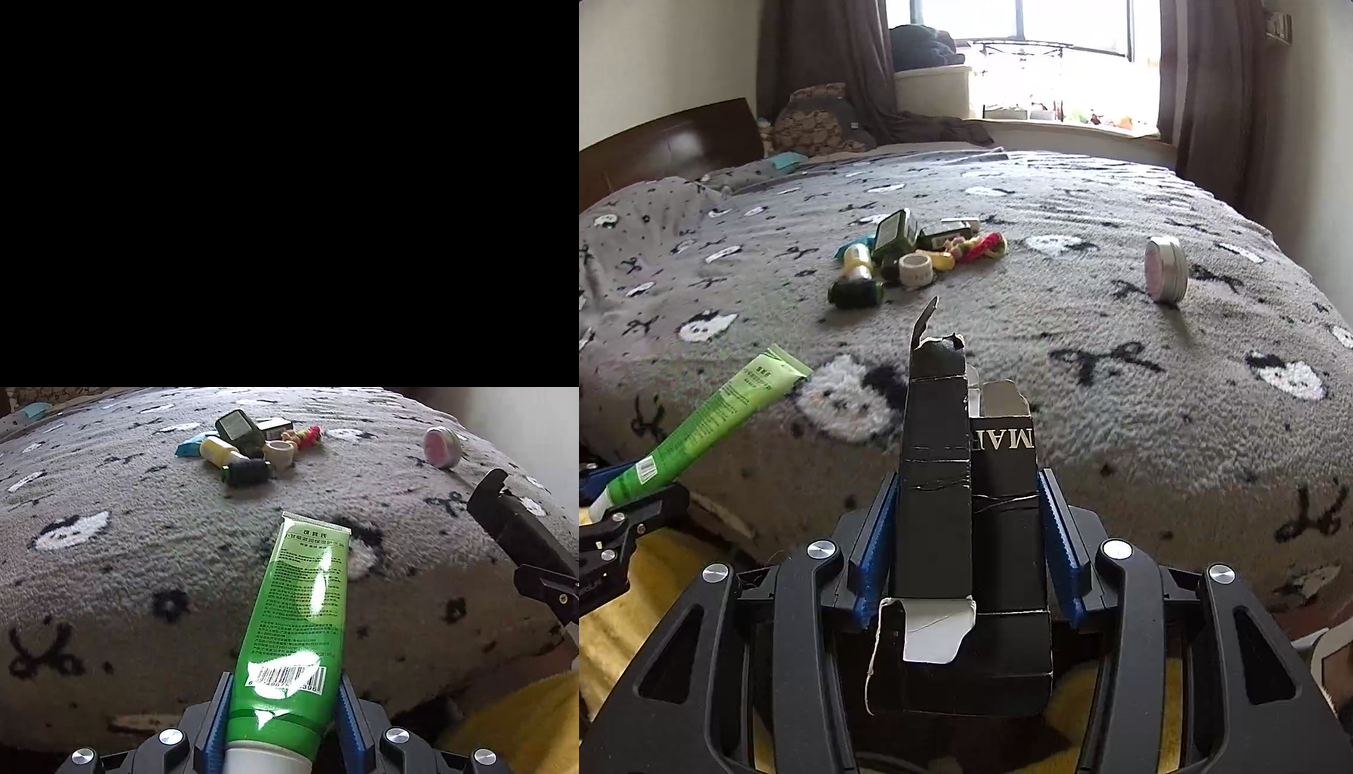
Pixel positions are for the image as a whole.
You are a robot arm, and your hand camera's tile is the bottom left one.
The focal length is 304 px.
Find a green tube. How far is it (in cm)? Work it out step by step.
Position in the image: (301, 630)
Edge pixels: (238, 657), (341, 678)
Span in the image = √((341 - 238)² + (678 - 657)²) = 105 px
True span ≈ 3.9 cm
Distance from the camera = focal length · true span / span in the image = 304 · 3.9 / 105 = 11.3 cm
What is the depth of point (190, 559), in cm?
22.5
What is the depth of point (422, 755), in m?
0.066
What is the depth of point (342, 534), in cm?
16.3
